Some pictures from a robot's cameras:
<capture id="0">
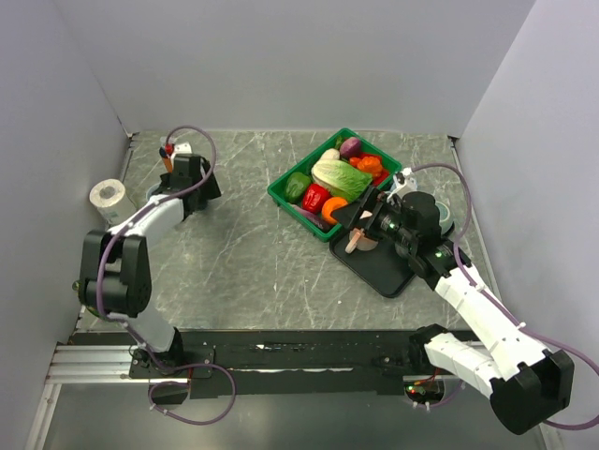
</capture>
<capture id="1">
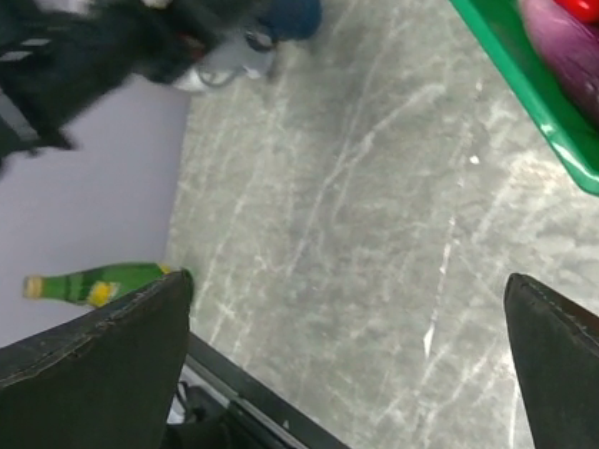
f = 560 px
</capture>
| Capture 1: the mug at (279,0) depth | 0.539m |
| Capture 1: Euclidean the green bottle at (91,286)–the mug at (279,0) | 0.390m |
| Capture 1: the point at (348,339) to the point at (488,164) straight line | 0.201m |
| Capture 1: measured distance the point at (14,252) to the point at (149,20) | 0.438m |
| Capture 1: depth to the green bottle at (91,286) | 0.686m |
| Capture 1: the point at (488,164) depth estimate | 0.390m |
